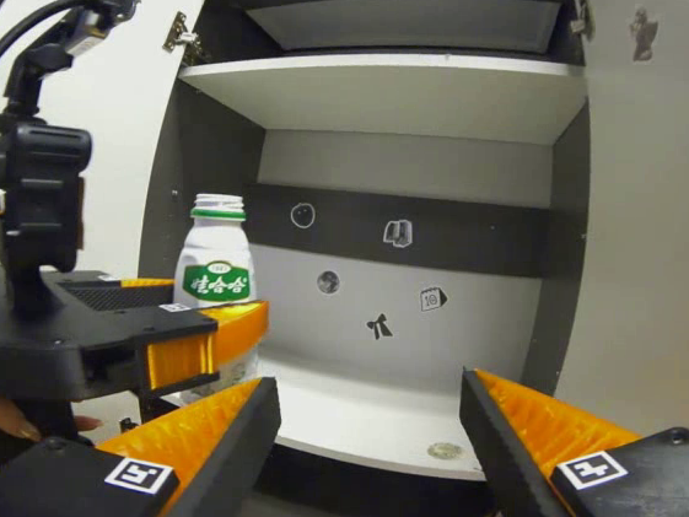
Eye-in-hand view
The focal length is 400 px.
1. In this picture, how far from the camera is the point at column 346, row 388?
53.4 centimetres.
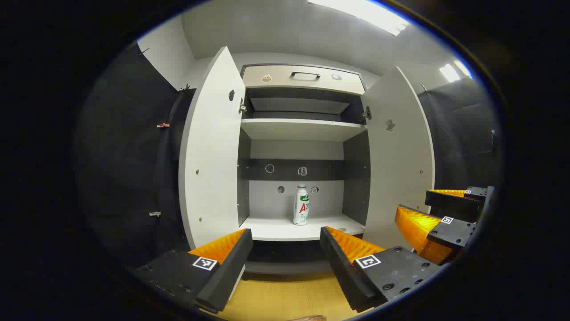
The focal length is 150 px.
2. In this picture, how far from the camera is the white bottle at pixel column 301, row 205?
56.1 centimetres.
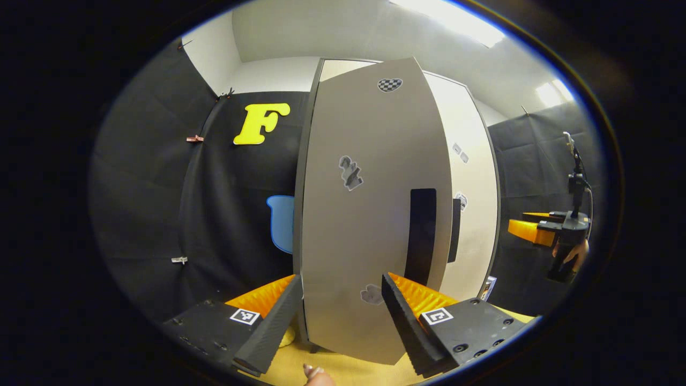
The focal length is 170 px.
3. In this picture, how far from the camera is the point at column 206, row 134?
70.4 centimetres.
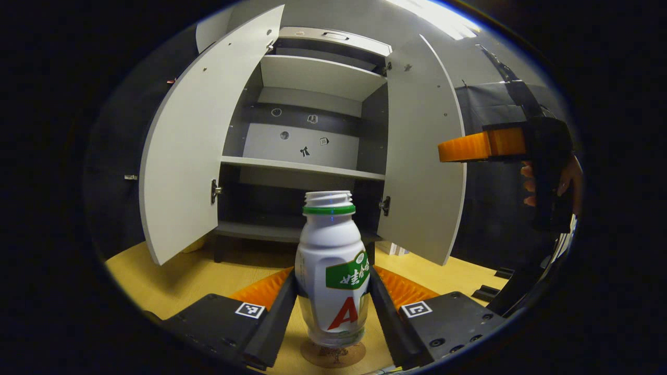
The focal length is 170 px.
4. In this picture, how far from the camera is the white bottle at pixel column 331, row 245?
10.2 centimetres.
